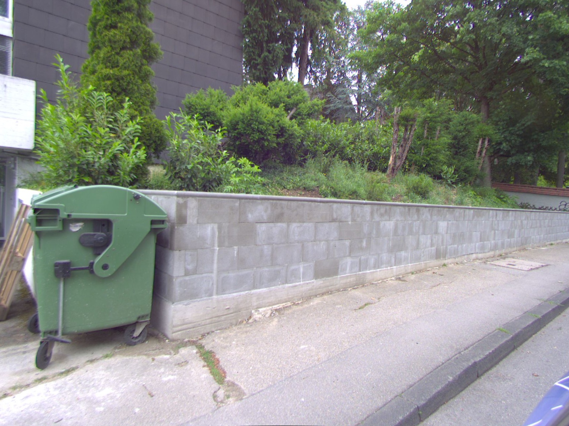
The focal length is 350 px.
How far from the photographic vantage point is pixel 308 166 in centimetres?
780

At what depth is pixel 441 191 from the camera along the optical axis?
10.9 metres

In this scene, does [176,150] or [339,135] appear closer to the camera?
[176,150]

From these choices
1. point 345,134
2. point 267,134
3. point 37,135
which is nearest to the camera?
point 37,135

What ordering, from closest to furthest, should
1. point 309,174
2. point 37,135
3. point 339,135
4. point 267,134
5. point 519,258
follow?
point 37,135 → point 267,134 → point 309,174 → point 519,258 → point 339,135

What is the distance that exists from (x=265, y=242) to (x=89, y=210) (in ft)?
6.28

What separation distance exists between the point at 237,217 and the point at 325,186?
3.88m

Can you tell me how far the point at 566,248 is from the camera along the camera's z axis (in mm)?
11250

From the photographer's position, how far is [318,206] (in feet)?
15.5

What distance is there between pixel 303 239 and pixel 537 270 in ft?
18.7

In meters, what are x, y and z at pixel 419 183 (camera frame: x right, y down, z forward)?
(3.60, -0.77, 9.42)

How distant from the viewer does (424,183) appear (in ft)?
30.9

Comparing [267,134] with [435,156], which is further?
[435,156]

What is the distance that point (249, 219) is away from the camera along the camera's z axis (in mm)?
3999

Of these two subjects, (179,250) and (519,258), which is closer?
(179,250)

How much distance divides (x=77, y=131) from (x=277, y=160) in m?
5.44

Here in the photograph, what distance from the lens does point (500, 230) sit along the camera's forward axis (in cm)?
926

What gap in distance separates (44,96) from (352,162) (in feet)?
27.7

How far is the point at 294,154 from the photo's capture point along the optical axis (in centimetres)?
979

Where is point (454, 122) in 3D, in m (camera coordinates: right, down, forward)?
(6.46, -3.30, 13.38)

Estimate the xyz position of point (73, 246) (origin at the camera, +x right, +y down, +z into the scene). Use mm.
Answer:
(-1711, 264, 2862)

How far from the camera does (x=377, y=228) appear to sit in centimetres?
563

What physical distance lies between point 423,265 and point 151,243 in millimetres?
5209
